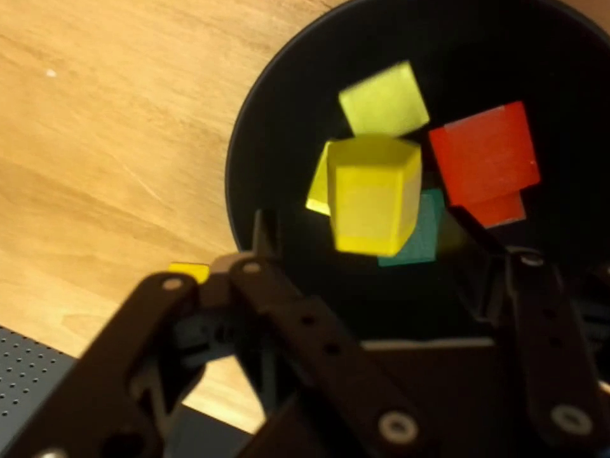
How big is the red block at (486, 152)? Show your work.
Actual size ≈ 5.5 cm
Edges: (474, 115), (509, 221)
Apparent size = √((509 - 474)² + (221 - 115)²) = 112 px
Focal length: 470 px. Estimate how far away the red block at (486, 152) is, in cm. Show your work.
Distance from the camera = focal length · actual size / apparent size = 470 · 5.5 / 112 = 23.1 cm
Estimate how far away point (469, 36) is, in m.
0.214
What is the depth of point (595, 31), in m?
0.172
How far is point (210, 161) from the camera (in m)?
0.284
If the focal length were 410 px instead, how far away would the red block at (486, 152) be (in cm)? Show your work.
Distance from the camera = focal length · actual size / apparent size = 410 · 5.5 / 112 = 20.1 cm
